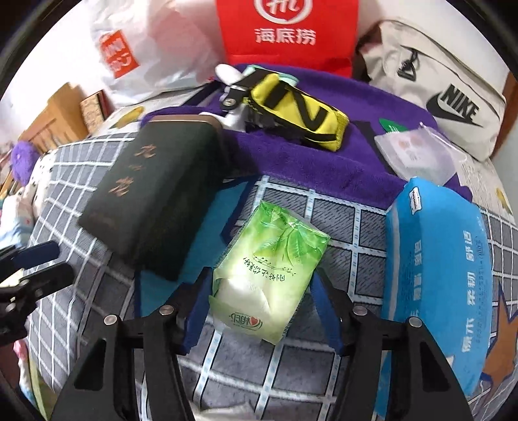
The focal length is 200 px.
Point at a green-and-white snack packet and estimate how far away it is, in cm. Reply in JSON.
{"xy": [265, 269], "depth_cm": 11.2}
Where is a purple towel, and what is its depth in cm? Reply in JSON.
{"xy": [355, 173], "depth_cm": 14.0}
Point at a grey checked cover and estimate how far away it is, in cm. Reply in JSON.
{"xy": [292, 379], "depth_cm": 10.1}
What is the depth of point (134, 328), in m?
0.062
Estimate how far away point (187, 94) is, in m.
0.293
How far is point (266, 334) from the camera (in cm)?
10.2
